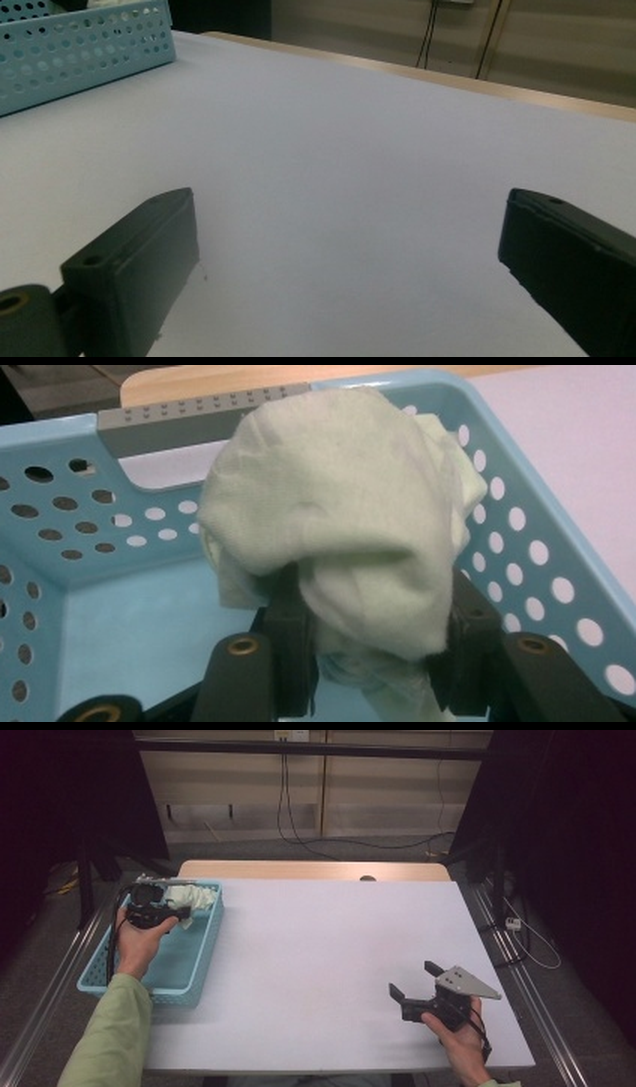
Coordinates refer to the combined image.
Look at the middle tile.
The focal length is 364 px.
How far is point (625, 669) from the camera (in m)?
0.104
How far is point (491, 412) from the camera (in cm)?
14.1
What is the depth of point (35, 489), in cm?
13.8
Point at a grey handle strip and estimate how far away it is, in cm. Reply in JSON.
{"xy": [195, 417], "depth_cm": 13.3}
